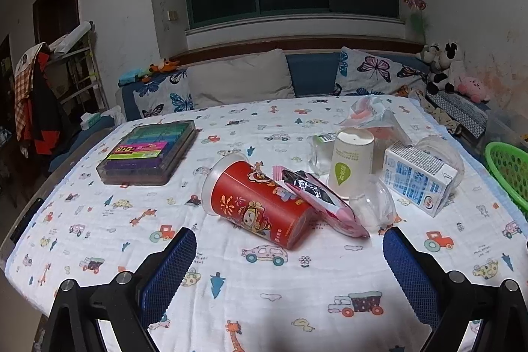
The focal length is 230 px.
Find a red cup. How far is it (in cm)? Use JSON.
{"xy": [258, 205], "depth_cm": 24.4}
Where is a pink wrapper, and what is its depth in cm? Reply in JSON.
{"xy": [322, 201], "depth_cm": 23.7}
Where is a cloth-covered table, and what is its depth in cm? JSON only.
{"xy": [288, 284], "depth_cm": 22.3}
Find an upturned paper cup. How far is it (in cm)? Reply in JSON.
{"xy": [350, 160], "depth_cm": 29.1}
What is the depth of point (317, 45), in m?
1.504
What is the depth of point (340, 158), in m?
0.300
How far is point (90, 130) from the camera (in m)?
1.098
